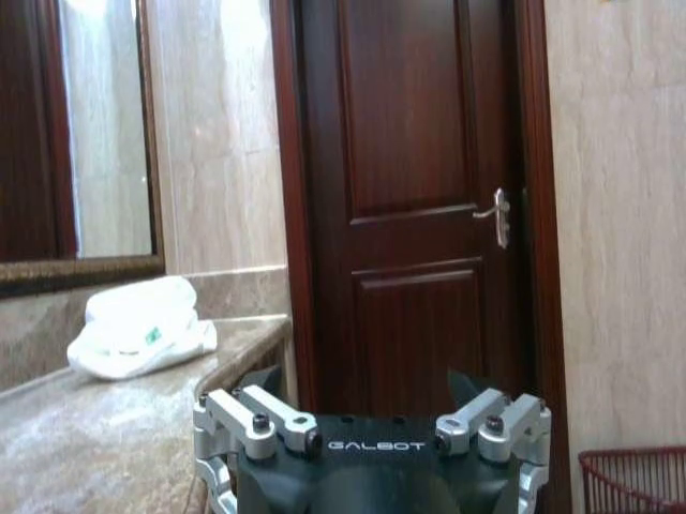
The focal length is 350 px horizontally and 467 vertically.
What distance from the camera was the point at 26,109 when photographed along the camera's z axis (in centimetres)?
134.0

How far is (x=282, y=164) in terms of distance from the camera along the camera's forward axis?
1120mm

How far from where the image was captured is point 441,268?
1192mm

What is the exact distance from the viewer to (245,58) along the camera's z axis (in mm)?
1164

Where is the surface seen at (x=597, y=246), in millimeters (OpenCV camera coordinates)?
(749, -30, 1032)

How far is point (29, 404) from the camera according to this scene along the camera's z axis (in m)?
0.58

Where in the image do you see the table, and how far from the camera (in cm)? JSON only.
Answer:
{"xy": [97, 450], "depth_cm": 42.0}

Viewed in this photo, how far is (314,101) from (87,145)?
807mm

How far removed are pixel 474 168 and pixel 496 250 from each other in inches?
8.60

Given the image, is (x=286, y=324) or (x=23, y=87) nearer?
(x=286, y=324)

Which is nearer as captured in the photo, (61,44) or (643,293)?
(643,293)

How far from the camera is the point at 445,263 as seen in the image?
1190 mm

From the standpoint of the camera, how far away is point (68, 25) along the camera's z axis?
121.3cm

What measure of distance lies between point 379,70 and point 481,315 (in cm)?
71.9

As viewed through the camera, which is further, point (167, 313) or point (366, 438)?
point (167, 313)

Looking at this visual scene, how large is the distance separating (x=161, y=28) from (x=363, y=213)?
846 mm

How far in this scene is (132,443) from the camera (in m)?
0.43

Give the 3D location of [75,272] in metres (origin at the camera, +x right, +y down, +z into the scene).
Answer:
(-0.604, 0.020, 0.768)
